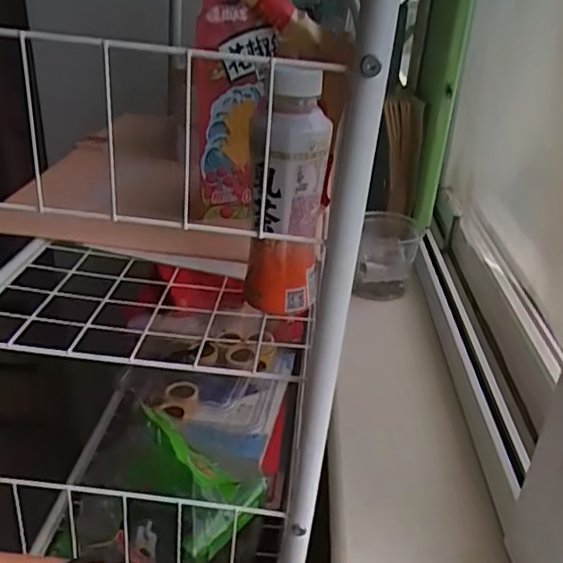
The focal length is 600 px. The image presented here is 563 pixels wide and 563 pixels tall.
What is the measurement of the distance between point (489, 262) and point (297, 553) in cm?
50.6

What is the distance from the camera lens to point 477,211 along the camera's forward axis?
2.845 ft

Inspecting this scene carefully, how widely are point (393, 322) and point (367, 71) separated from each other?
1.954 feet

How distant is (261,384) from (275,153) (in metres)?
0.42

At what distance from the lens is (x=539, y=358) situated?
2.060 ft

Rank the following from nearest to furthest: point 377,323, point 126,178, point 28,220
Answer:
point 28,220 < point 126,178 < point 377,323

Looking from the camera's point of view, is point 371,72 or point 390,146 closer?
point 371,72

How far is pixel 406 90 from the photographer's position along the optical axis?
1.00 m

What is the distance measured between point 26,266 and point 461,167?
73.4cm

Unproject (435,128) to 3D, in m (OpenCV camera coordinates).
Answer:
(0.222, -0.221, 0.867)

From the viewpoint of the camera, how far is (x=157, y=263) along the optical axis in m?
0.54

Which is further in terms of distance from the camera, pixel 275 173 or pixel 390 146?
pixel 390 146

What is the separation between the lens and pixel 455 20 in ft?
2.58

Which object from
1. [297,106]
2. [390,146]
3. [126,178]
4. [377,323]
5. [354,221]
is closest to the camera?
[354,221]

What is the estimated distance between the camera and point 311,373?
15.80 inches

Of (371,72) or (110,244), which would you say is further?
(110,244)

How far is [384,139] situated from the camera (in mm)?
935

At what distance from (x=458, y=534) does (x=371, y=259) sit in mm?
409

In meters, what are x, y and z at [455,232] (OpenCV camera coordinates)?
(0.269, -0.076, 0.926)

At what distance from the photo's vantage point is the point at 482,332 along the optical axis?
803 mm

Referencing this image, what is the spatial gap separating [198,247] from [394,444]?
1.123ft

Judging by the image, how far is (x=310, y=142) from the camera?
397 millimetres

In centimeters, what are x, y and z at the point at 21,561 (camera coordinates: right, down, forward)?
(-11.8, 12.7, 27.3)
